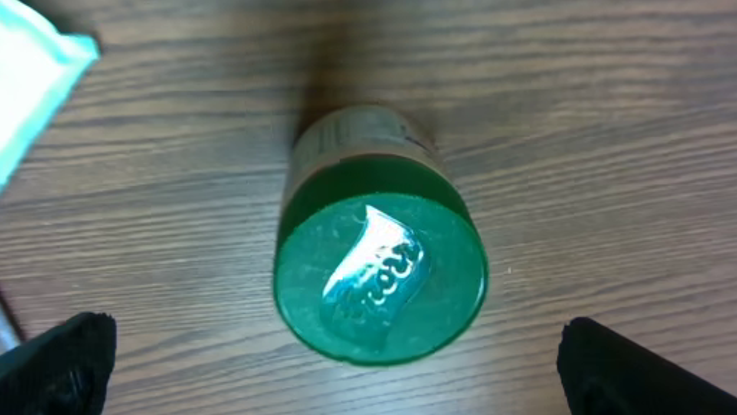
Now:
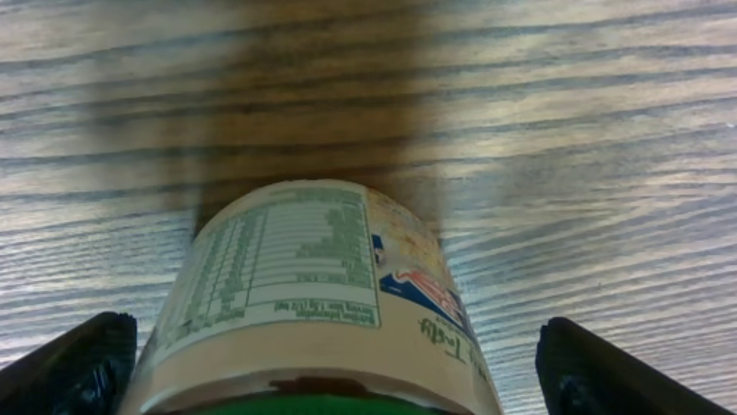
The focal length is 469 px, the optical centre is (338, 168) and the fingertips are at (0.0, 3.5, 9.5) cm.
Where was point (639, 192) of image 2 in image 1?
[546, 120]
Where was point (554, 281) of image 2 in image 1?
[501, 175]
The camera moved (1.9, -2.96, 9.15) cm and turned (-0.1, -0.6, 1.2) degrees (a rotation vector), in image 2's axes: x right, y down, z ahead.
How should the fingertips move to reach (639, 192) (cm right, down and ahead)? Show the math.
Match in image 1: (546, 120)
Lens distortion: small
Corrected for the turn = (546, 120) rotated by (0.1, 0.6, -1.2) degrees = (551, 115)
Shift in x = 551 - 639 = -88 px
Pixels from centre = 551 - 338 = 213 px
Depth = (focal length · move right - pixels from centre · move ahead) / shift = (469 · 1.9 - 213 · 9.15) / (-88) = (891.1 - 1948.95) / (-88) = -1057.85 / (-88) = 12.0 cm
Right of the camera = (x - centre x) · depth / focal length = (639 - 338) · 12.0 / 469 = 7.7 cm
Down from the camera = (y - centre y) · depth / focal length = (192 - 168) · 12.0 / 469 = 0.6 cm
From the fingertips = (right, down, depth) - fingertips = (7.7, 0.6, 12.0) - (0.0, 3.5, 9.5) = (7.7, -2.9, 2.5) cm
Would closing now pinch that exact spot? no
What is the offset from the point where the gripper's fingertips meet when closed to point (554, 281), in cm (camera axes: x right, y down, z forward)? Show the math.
Match in image 1: (501, 175)
Lens distortion: small
Corrected for the turn = (501, 175) rotated by (0.1, 0.6, -1.2) degrees = (507, 171)
Shift in y = 171 - 281 = -110 px
Pixels from centre = 171 - 168 = 3 px
Depth = (focal length · move down - pixels from centre · move ahead) / shift = (469 · (-2.96) - 3 · 9.15) / (-110) = (-1388.24 - 27.45) / (-110) = -1415.69 / (-110) = 12.9 cm
Right of the camera = (x - centre x) · depth / focal length = (554 - 338) · 12.9 / 469 = 5.9 cm
Down from the camera = (y - centre y) · depth / focal length = (281 - 168) · 12.9 / 469 = 3.1 cm
From the fingertips = (right, down, depth) - fingertips = (5.9, 3.1, 12.9) - (0.0, 3.5, 9.5) = (5.9, -0.4, 3.4) cm
Would closing now pinch that exact spot? no
